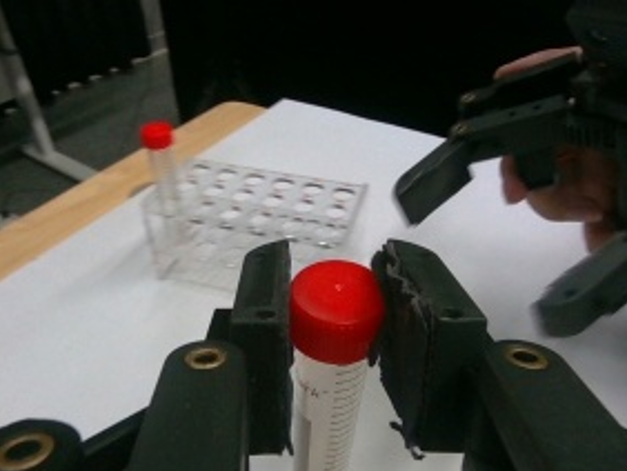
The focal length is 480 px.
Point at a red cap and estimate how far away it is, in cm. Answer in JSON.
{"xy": [334, 289], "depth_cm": 9.6}
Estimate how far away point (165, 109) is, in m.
2.105
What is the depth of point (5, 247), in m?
0.463
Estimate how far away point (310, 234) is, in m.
0.331
